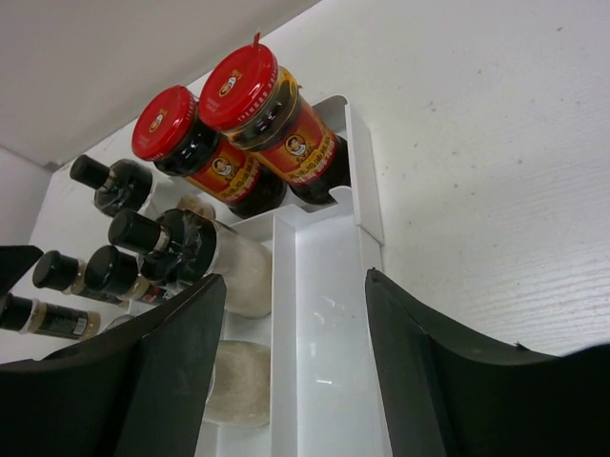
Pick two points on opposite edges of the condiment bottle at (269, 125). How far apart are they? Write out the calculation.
Real size ≈ 13.8 cm
Opposite edges: (218, 63), (332, 201)
Size in pixels = √((332 - 218)² + (201 - 63)²) = 179 px
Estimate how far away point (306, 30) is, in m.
0.47
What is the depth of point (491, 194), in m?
0.27
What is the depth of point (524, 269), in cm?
23.6
